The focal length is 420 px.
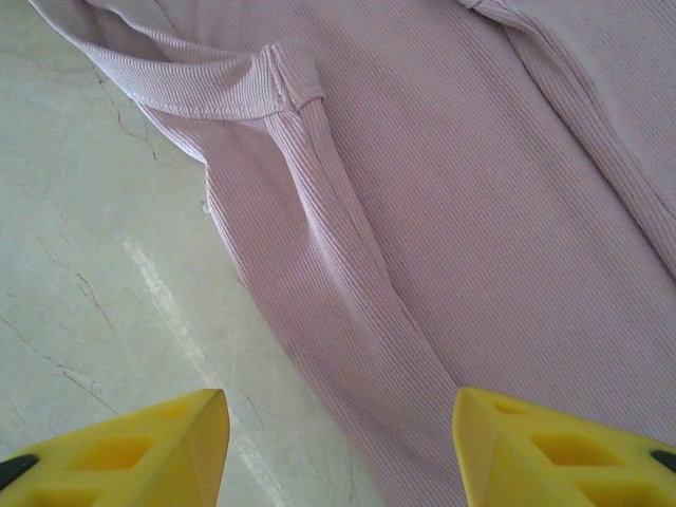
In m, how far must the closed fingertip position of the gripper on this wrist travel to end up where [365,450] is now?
0.090

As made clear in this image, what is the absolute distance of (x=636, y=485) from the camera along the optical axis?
0.056 m

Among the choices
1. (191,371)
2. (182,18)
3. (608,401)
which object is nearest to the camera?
(608,401)

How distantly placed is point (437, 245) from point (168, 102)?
0.138 m

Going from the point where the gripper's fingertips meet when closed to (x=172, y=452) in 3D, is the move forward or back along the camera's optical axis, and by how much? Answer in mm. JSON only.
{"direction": "back", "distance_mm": 27}

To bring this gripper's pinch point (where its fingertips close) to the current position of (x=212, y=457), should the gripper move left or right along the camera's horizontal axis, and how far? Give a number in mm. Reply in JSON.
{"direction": "left", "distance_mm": 26}

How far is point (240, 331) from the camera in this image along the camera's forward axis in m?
0.182

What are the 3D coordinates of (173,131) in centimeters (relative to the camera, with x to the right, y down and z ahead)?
(-7.5, -5.8, 19.4)

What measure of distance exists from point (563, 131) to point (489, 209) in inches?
1.77

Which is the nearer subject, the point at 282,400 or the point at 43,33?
the point at 282,400

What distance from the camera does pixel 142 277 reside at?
0.191 metres

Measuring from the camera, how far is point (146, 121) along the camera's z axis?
0.200 m

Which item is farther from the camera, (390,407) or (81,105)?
(81,105)

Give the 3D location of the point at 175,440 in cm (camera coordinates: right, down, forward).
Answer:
(-2.6, 3.1, 6.8)

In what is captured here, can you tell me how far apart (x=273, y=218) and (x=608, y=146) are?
14.4 cm

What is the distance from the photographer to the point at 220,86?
0.601ft

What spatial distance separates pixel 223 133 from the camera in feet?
0.634

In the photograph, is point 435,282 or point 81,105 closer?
point 435,282

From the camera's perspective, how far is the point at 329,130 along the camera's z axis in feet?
0.595

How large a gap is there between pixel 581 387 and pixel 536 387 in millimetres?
17

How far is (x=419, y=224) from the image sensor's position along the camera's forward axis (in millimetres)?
176

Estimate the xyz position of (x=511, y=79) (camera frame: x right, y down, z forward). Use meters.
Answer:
(0.077, -0.076, 0.178)

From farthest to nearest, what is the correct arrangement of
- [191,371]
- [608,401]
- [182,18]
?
[182,18], [191,371], [608,401]

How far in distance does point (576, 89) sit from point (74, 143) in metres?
0.233

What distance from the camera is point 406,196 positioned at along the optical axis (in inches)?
7.01

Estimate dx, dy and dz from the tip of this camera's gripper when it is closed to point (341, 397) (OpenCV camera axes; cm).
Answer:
(0.2, 2.4, 8.0)

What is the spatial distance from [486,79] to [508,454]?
0.531 feet
